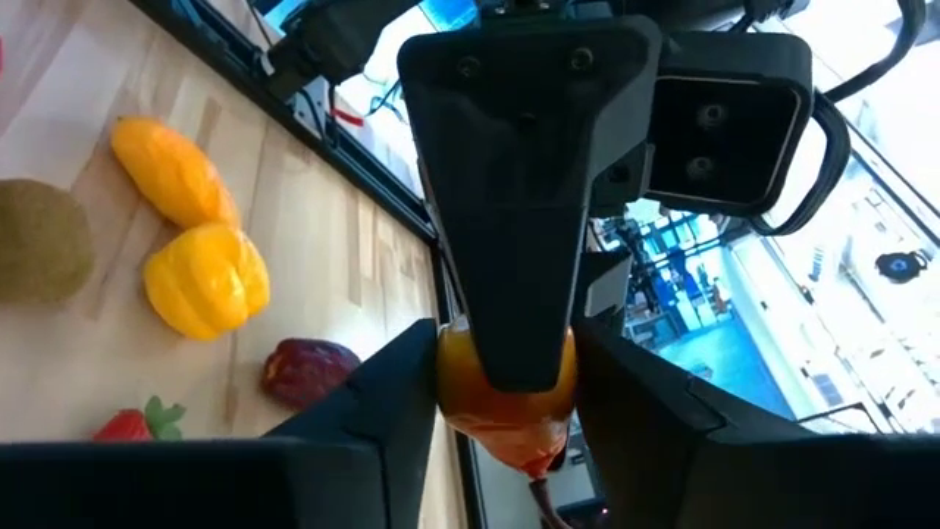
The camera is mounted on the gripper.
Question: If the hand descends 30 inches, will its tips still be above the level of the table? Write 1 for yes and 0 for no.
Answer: 0

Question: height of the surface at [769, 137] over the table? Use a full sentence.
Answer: Measured up from the table, the surface at [769, 137] is at 15 inches.

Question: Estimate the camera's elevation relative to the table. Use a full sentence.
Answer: The lens's height over the table is 13 inches.

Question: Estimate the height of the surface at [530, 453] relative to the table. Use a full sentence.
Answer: The surface at [530, 453] is 11 inches above the table.

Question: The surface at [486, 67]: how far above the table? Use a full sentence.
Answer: The surface at [486, 67] is 12 inches above the table.

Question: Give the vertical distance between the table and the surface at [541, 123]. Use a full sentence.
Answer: Measured up from the table, the surface at [541, 123] is at 13 inches.

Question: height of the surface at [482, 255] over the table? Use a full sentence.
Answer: The surface at [482, 255] is 12 inches above the table.

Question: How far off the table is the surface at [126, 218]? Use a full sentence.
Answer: The surface at [126, 218] is 0 inches above the table.

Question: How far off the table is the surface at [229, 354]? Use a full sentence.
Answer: The surface at [229, 354] is 0 inches above the table.

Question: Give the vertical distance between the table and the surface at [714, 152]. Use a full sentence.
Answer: Relative to the table, the height of the surface at [714, 152] is 14 inches.

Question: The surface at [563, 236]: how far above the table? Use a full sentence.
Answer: Measured up from the table, the surface at [563, 236] is at 12 inches.

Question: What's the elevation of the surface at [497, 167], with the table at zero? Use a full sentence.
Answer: Relative to the table, the height of the surface at [497, 167] is 12 inches.

